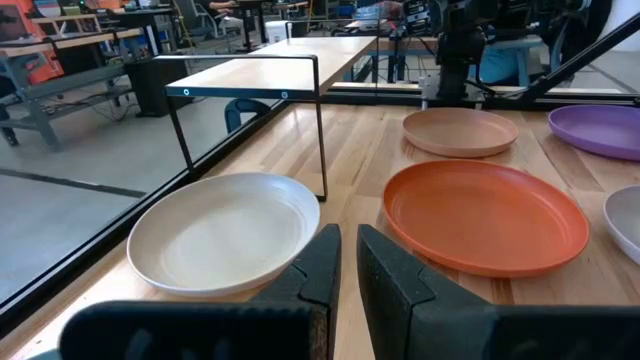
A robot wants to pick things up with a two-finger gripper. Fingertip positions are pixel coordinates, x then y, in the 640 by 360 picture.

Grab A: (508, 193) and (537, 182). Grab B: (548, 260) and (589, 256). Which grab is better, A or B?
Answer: A

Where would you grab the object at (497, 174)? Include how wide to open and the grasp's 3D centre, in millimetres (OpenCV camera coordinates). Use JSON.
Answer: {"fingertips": [[553, 232], [594, 241]], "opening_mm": 34, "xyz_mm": [255, 55, 325]}

